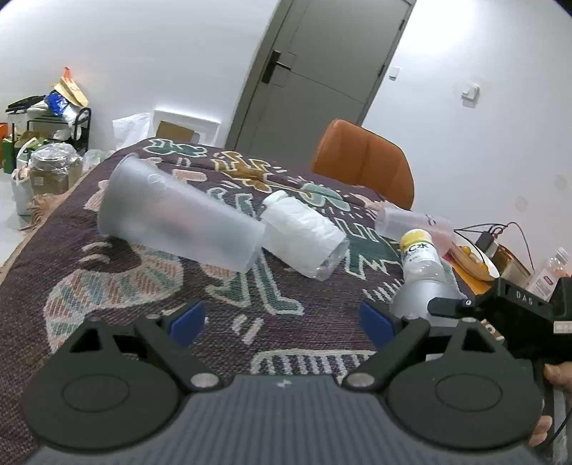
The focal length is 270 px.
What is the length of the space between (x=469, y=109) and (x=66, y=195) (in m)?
1.481

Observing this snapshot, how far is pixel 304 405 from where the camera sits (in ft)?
0.166

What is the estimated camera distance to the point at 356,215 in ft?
1.716

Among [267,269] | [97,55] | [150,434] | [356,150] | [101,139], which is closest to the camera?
[150,434]

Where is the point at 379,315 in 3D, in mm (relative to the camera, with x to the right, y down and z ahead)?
(47, 37, 121)

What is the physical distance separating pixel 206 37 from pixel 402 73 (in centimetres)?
128.4

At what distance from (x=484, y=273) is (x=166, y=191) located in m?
0.712

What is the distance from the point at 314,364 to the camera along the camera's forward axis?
0.210 metres

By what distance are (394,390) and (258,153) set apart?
6.108ft

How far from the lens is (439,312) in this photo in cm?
19.4

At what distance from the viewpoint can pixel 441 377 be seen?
54 millimetres

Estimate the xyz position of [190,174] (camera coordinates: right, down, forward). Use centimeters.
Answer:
(-15.0, -10.4, 40.3)

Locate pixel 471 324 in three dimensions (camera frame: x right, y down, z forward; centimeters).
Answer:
(7.3, 3.3, 8.0)

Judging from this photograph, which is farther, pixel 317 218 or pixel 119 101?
pixel 119 101

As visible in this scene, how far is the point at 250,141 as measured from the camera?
172.9 cm

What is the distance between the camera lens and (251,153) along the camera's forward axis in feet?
5.837

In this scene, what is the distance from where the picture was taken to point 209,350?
0.185 meters

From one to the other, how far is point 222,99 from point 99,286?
1.648 meters

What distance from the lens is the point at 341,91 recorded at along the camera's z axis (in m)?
1.630

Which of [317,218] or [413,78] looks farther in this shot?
[413,78]

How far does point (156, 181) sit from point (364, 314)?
0.652ft

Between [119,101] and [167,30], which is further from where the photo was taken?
[119,101]

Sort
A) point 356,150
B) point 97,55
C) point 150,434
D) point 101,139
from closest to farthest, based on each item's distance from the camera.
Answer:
1. point 150,434
2. point 356,150
3. point 97,55
4. point 101,139
